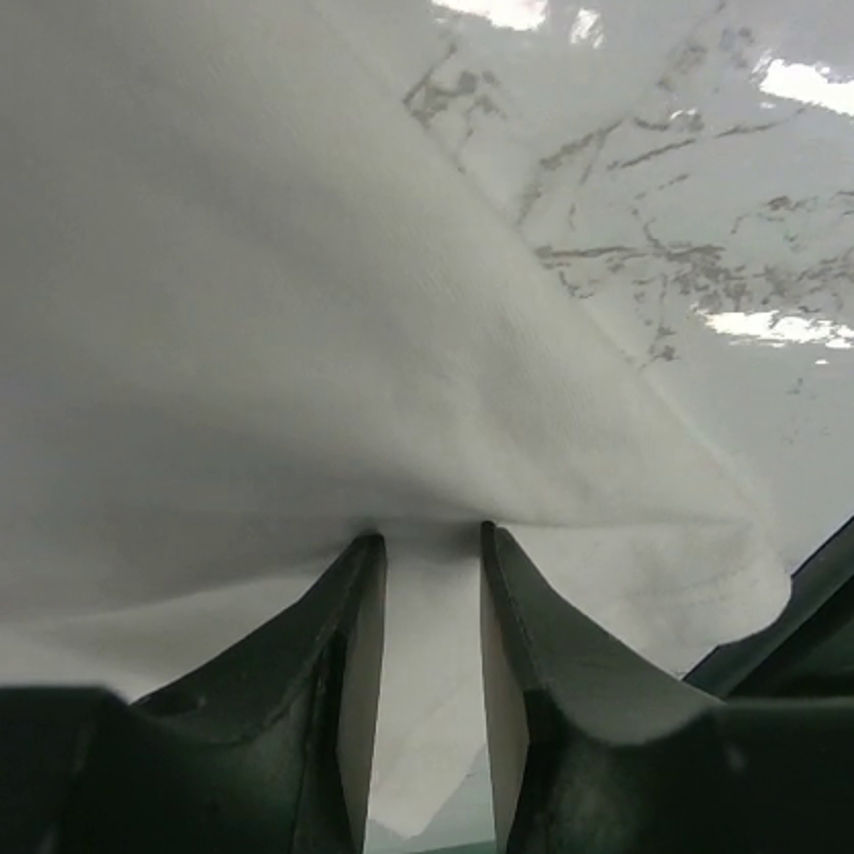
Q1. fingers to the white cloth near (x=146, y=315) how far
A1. about 6.8 centimetres

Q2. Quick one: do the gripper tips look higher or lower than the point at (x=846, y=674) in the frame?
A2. higher

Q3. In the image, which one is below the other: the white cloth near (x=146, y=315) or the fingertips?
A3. the fingertips

